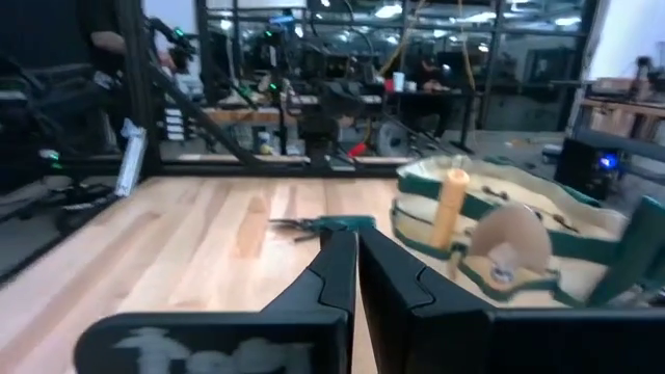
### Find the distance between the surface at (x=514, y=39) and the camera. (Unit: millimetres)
Looks like 4423mm.

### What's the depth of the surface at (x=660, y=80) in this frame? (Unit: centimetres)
289.4cm.

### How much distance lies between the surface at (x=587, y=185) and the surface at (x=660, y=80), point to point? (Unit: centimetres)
108.6cm or so.

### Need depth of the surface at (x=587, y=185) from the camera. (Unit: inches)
It's roughly 115.3in from the lens.

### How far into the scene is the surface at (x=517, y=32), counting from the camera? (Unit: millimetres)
The depth is 4395mm.

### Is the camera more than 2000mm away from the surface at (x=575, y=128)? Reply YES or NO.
YES

